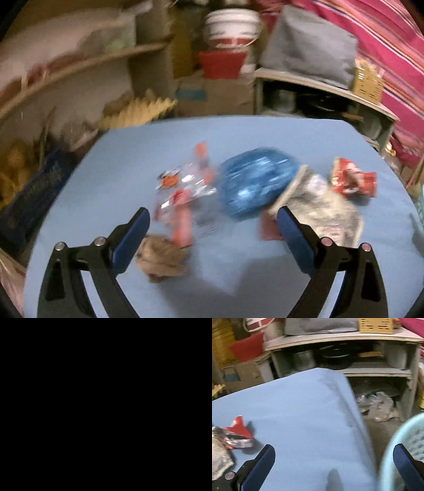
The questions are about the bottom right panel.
> How far are the point at column 283, row 479 and the wicker box at column 376, row 320 from each other?
Measured point to point, the point at column 283, row 479 and the wicker box at column 376, row 320 are 65.3cm apart.
> What margin of depth does the point at column 412, row 322 have over the wicker box at column 376, row 320?
Relative to the camera, the point at column 412, row 322 is deeper than the wicker box at column 376, row 320 by 16.8cm.
> What's the camera depth reading for the point at column 349, row 394?
Along the camera's viewing axis, the point at column 349, row 394 is 36.6cm out.
> How much farther off is the point at column 399, row 389 than the point at column 245, row 438?
In this image, the point at column 399, row 389 is behind the point at column 245, row 438 by roughly 61.6cm.
